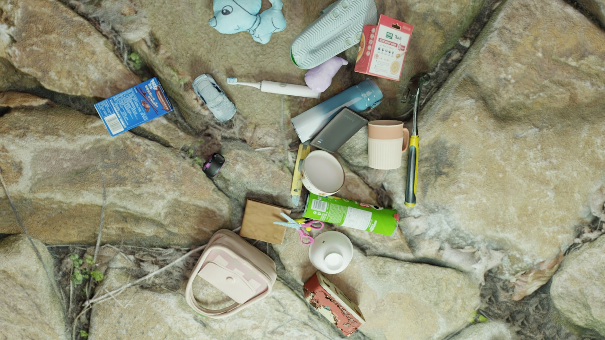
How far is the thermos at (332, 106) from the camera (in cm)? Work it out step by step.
Opposite edges: (295, 131), (379, 88)
True size across the view ≈ 22.2 cm
Apparent size = √((379 − 295)² + (131 − 88)²) = 94 px
Focal length ≈ 430 px
Depth = focal length × true size / apparent size = 430 × 22.2 / 94 = 101.6 cm
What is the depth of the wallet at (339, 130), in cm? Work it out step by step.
Opposite edges: (321, 149), (357, 113)
True size across the view ≈ 11.9 cm
Apparent size = √((357 − 321)² + (149 − 113)²) = 51 px
Depth = focal length × true size / apparent size = 430 × 11.9 / 51 = 100.3 cm
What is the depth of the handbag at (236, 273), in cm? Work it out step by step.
Opposite edges: (249, 242), (203, 315)
True size across the view ≈ 22.0 cm
Apparent size = √((249 − 203)² + (315 − 242)²) = 86 px
Depth = focal length × true size / apparent size = 430 × 22.0 / 86 = 110.0 cm
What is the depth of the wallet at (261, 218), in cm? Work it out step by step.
Opposite edges: (243, 217), (286, 228)
True size across the view ≈ 11.2 cm
Apparent size = √((286 − 243)² + (228 − 217)²) = 44 px
Depth = focal length × true size / apparent size = 430 × 11.2 / 44 = 109.5 cm
